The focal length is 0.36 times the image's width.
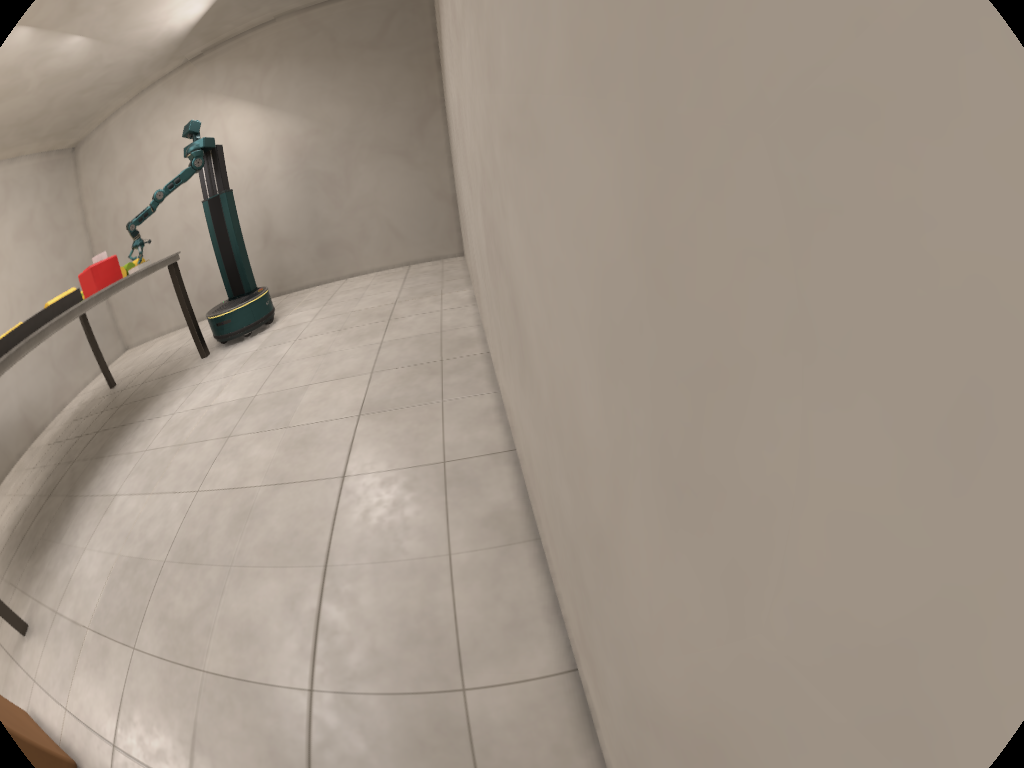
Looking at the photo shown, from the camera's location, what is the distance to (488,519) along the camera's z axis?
2.650ft

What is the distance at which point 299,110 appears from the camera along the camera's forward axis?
2.143m

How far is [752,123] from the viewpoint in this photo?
0.062 metres

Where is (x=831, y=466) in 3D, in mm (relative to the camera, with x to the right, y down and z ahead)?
(74, 19, 62)

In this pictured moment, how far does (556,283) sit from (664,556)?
21.4 cm

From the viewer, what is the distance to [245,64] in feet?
5.683

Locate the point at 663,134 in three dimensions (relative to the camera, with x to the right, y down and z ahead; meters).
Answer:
(0.053, -0.087, 0.100)

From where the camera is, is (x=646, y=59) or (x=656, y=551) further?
(x=656, y=551)

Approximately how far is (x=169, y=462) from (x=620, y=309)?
1.720m

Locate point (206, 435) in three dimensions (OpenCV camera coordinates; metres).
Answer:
(-1.281, 0.216, 1.167)

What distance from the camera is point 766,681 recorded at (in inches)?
2.97

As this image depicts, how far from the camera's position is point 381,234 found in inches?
114.03

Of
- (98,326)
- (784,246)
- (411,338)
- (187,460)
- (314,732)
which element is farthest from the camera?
(98,326)

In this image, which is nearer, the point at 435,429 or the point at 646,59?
the point at 646,59

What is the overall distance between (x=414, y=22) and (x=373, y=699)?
152.60 inches

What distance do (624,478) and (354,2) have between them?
12.584 ft

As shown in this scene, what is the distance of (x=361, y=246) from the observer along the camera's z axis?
291.3cm

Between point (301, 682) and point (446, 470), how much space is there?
2.109ft

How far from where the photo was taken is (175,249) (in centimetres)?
242.1

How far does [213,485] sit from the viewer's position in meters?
0.924

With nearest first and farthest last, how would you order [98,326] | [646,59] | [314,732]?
[646,59]
[314,732]
[98,326]

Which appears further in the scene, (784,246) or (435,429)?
(435,429)

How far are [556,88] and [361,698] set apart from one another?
850mm
